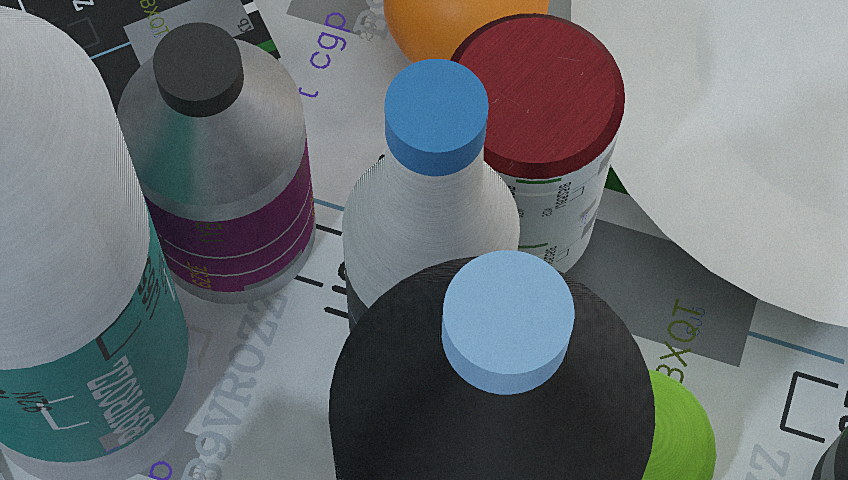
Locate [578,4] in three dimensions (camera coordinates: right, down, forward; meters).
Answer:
(0.066, -0.100, 0.764)

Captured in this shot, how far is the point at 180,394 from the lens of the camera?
0.688 m

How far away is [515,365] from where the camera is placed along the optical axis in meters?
0.404

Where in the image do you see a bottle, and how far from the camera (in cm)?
(491,380), 40.9 cm

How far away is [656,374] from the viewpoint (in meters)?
0.679

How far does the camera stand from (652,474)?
657mm

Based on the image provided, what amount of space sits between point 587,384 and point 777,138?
350 millimetres

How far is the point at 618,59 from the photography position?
2.504 ft

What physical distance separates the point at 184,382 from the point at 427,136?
21.7 cm

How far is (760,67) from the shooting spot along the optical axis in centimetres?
77.7

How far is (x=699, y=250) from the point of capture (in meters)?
0.724

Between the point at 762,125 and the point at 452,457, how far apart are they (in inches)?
14.50

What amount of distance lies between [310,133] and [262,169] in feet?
0.424

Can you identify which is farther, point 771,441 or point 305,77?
point 305,77

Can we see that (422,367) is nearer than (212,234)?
Yes

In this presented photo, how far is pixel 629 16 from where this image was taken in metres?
0.774

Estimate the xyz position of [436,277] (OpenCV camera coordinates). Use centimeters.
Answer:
(0.3, 1.0, 47.6)

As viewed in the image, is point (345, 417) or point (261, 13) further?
point (261, 13)
